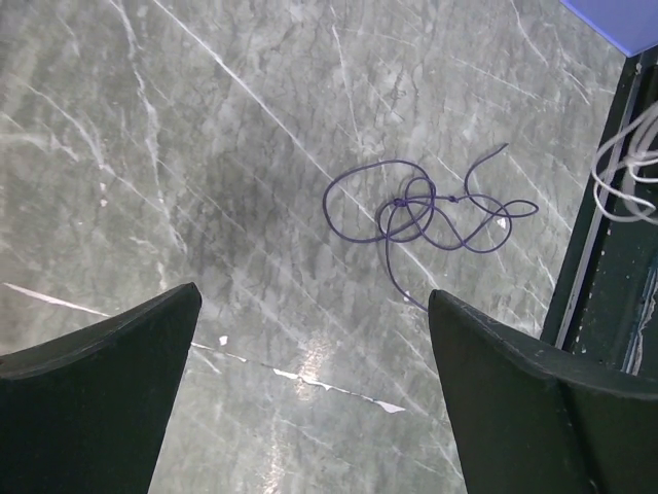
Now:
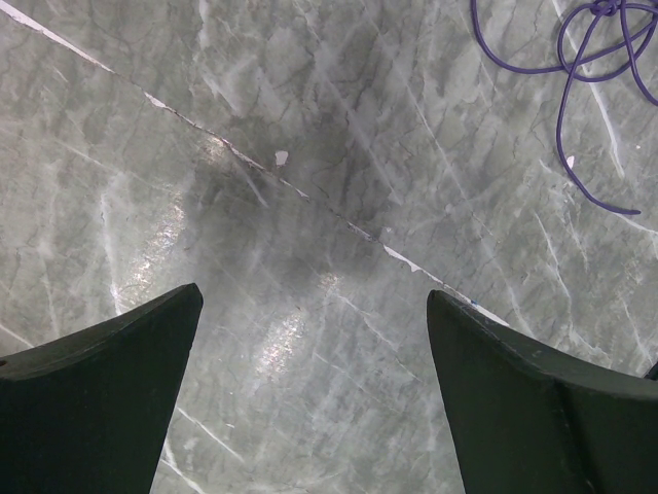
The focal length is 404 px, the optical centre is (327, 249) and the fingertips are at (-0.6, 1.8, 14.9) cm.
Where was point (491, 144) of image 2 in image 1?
[354, 297]
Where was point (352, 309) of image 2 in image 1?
[292, 426]
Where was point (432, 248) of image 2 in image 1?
[335, 371]
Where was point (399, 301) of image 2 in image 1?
[323, 412]
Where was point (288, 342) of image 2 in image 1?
[253, 463]
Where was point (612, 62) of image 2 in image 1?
[411, 232]
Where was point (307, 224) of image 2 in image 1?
[249, 378]
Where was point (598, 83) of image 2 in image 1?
[407, 244]
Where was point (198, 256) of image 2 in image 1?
[180, 418]
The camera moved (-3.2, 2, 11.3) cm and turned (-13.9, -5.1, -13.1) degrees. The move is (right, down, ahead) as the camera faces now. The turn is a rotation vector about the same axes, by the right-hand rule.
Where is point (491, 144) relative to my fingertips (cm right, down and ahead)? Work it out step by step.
In image 1: (354, 297)
Lens distortion: small
Without the rotation = (354, 297) rotated by (13.9, 5.1, 13.1) degrees = (390, 208)
Parallax in x = 390 - 491 = -101 px
Pixels from centre = 390 - 327 = 63 px
Depth = (focal length × move right - pixels from centre × move ahead) / parallax = (404 × (-3.2) - 63 × 11.3) / (-101) = (-1292.8 - 711.9) / (-101) = -2004.7 / (-101) = 19.8 cm
Right of the camera = (x - centre x) × depth / focal length = (491 - 327) × 19.8 / 404 = 8.0 cm
Down from the camera = (y - centre y) × depth / focal length = (144 - 249) × 19.8 / 404 = -5.1 cm
From the fingertips = (right, down, depth) - fingertips = (8.0, -5.1, 19.8) - (-0.6, 1.8, 14.9) = (8.6, -6.9, 4.9) cm
Would the fingertips close on that exact spot? no
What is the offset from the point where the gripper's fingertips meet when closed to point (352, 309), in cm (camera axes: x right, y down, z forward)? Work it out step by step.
In image 1: (292, 426)
Lens distortion: small
Without the rotation = (292, 426) rotated by (13.9, 5.1, 13.1) degrees = (304, 311)
Parallax in x = 304 - 352 = -48 px
Pixels from centre = 304 - 327 = -23 px
Depth = (focal length × move right - pixels from centre × move ahead) / parallax = (404 × (-3.2) - (-23) × 11.3) / (-48) = (-1292.8 - (-259.9)) / (-48) = -1032.9 / (-48) = 21.5 cm
Right of the camera = (x - centre x) × depth / focal length = (352 - 327) × 21.5 / 404 = 1.3 cm
Down from the camera = (y - centre y) × depth / focal length = (309 - 249) × 21.5 / 404 = 3.2 cm
From the fingertips = (right, down, depth) - fingertips = (1.3, 3.2, 21.5) - (-0.6, 1.8, 14.9) = (1.9, 1.4, 6.6) cm
Would the fingertips close on that exact spot? no
